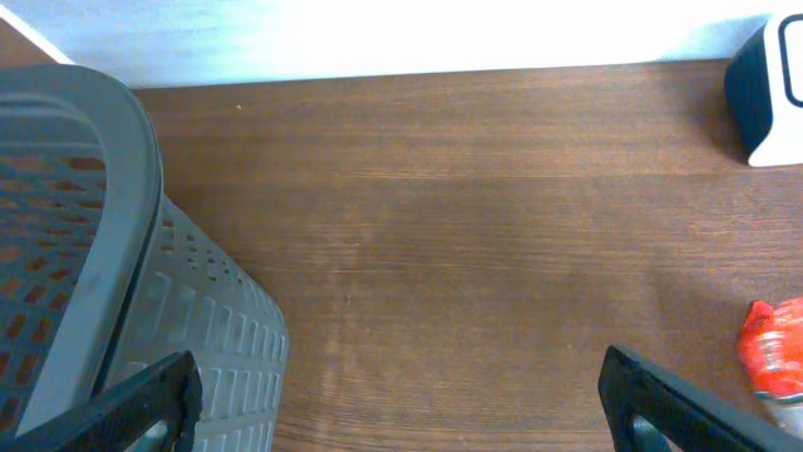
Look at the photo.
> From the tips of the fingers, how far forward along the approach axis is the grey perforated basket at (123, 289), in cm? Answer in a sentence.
I'd say 4.5 cm.
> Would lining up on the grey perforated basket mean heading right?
No.
